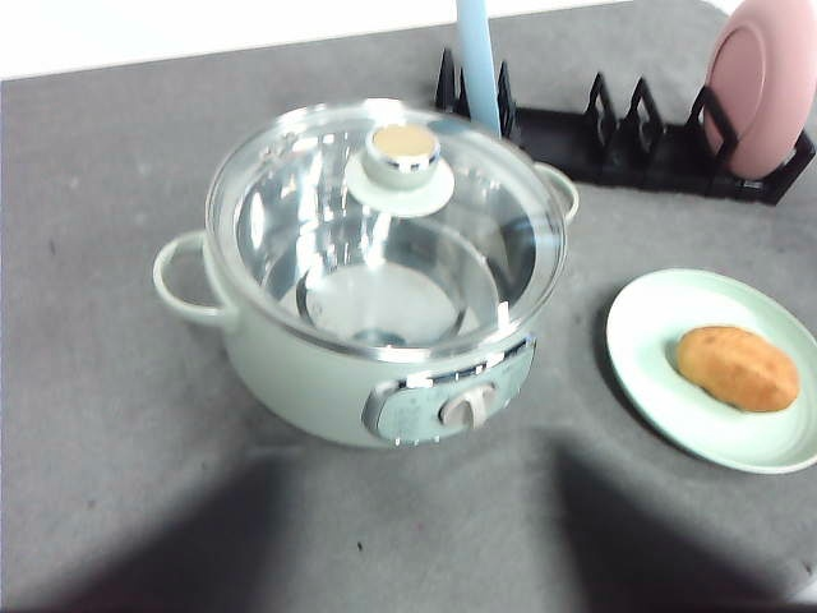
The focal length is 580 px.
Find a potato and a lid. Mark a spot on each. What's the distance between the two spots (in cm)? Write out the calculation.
Potato: pixel (735, 364), depth ≈ 46.9 cm
Lid: pixel (452, 262), depth ≈ 51.2 cm
Offset in the image plane ≈ 24.1 cm
Depth offset = 51.2 - 46.9 = 4.3 cm
Total distance = sqrt(offset in the image plane^2 + depth offset^2) = sqrt(24.1^2 + 4.3^2) = 24.5 cm
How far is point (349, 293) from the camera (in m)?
0.486
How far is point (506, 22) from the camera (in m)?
0.903
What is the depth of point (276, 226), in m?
0.440
